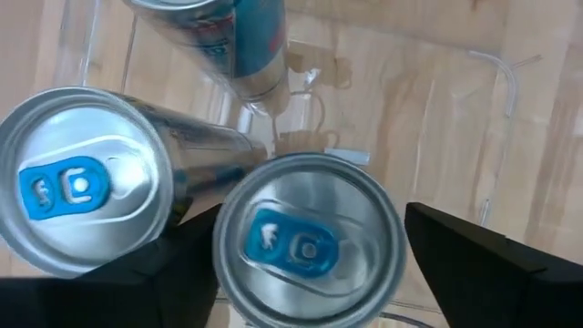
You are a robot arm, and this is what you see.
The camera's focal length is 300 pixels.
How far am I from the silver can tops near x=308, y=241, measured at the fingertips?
1.3 inches
